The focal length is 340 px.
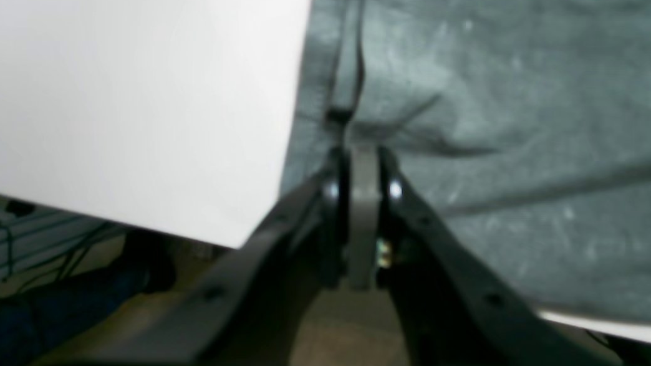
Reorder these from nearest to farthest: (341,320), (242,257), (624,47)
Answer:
(242,257), (624,47), (341,320)

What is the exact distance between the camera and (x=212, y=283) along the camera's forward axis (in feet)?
0.218

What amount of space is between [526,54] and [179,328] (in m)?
0.141

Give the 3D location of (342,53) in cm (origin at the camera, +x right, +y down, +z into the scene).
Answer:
(0.7, -4.9, 13.1)

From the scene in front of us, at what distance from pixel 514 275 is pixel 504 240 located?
0.57 inches

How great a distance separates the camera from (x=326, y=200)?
97 millimetres

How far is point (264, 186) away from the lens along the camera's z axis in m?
0.144

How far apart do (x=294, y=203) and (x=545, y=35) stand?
0.371ft

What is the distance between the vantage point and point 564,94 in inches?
4.77

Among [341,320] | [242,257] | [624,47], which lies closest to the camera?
[242,257]

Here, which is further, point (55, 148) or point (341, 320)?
point (341, 320)

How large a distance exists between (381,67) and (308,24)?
0.033m

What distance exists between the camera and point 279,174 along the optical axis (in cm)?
14.2

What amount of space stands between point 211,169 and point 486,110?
113mm

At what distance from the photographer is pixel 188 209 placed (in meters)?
0.151

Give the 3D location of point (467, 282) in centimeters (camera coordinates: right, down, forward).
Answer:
(2.8, 2.0, 6.4)

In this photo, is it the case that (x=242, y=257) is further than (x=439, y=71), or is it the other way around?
(x=439, y=71)

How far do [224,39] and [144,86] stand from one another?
40 mm

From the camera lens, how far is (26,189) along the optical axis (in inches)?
6.51

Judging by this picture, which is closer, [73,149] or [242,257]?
[242,257]

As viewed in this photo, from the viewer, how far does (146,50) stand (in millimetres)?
145

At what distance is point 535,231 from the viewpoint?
0.415 ft

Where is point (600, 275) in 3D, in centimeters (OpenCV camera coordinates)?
(10.9, 3.7, 12.4)
